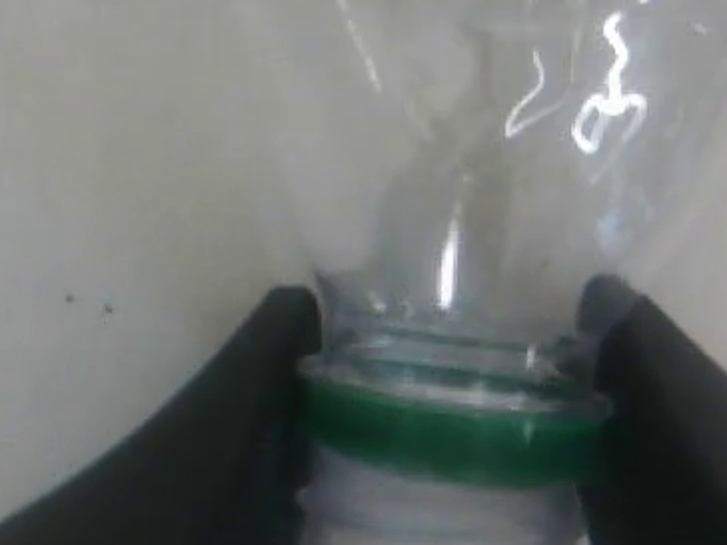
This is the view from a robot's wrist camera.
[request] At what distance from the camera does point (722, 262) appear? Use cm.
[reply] Approximately 12.4 cm.
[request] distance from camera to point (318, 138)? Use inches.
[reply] Approximately 5.0 in.
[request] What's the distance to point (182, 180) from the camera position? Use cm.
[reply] Approximately 12.4 cm.
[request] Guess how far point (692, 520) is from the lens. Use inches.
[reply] Approximately 3.2 in.
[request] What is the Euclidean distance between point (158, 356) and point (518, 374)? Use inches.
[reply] Approximately 1.8 in.
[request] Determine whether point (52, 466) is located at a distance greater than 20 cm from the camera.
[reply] No.
